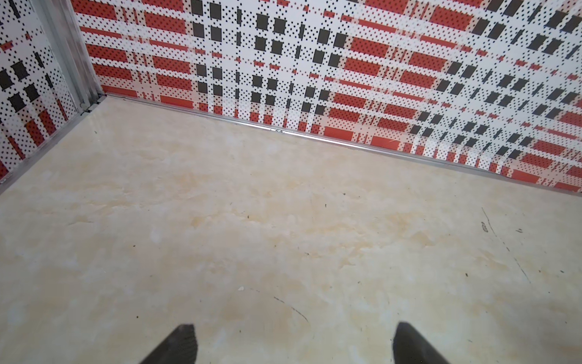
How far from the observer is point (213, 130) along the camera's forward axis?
1.645 ft

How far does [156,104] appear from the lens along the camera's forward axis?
21.45 inches

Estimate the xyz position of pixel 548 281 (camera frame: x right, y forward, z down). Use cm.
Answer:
(41.1, 39.9, 15.0)

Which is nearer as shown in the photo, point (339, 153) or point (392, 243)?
point (392, 243)

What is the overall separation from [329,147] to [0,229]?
49.5 cm

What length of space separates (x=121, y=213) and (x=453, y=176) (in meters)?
0.610

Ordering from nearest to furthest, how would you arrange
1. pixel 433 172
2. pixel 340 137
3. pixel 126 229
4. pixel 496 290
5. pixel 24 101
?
pixel 126 229, pixel 496 290, pixel 24 101, pixel 433 172, pixel 340 137

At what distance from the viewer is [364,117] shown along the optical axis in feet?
1.885

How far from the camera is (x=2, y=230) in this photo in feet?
0.990

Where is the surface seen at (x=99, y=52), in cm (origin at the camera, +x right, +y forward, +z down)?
(-35.9, 49.3, -22.6)

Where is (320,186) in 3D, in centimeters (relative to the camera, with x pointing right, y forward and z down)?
(5.2, 45.1, 0.8)

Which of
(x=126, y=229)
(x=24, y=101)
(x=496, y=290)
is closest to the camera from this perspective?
(x=126, y=229)

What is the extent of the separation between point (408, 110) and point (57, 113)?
0.688 m

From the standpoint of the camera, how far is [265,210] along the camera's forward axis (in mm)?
392

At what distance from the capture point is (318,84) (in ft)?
1.737

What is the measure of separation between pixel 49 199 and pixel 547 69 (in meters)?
0.837

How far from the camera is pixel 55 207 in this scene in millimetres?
334

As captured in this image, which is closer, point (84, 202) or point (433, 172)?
point (84, 202)

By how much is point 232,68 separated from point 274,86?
0.088m

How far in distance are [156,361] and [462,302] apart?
405mm

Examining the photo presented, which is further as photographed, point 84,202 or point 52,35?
point 52,35

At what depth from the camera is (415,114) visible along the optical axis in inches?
22.19

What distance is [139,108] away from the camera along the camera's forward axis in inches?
19.79
